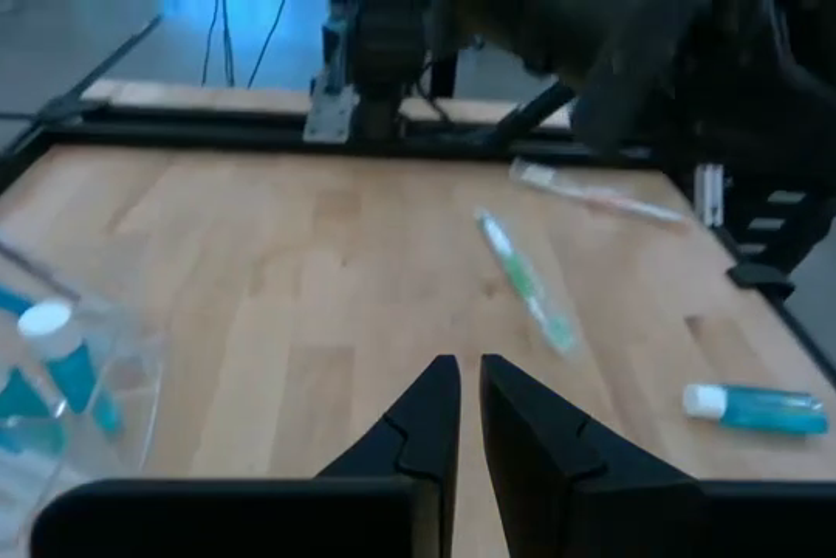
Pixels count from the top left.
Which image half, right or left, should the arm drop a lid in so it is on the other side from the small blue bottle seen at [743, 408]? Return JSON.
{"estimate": "left"}
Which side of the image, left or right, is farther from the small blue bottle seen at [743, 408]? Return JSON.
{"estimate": "left"}
